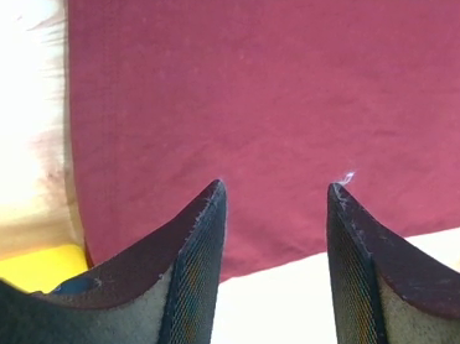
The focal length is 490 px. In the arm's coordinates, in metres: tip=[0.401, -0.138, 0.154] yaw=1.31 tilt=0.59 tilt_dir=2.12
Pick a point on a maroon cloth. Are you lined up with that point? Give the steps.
Maroon cloth: at (310, 5)
Going straight down, the gripper lands at: (169, 62)
Offset right in the image ≈ 0.085 m
Offset up in the image ≈ 0.024 m
Image right, in the arm's axes = (cos(yaw), sin(yaw)) = (cos(1.31), sin(1.31)) = (0.258, 0.966)
Image up, in the arm's axes = (-sin(yaw), cos(yaw)) = (-0.966, 0.258)
Move = offset right × image right + offset up × image up = 0.085 × (0.258, 0.966) + 0.024 × (-0.966, 0.258) = (-0.001, 0.088) m
Goal = tip + move = (0.401, -0.138) + (-0.001, 0.088) = (0.400, -0.050) m
Length of the move = √((-0.001)² + 0.088²) = 0.088 m
Lined up (within 0.02 m)? 0.088 ≥ 0.02, so no
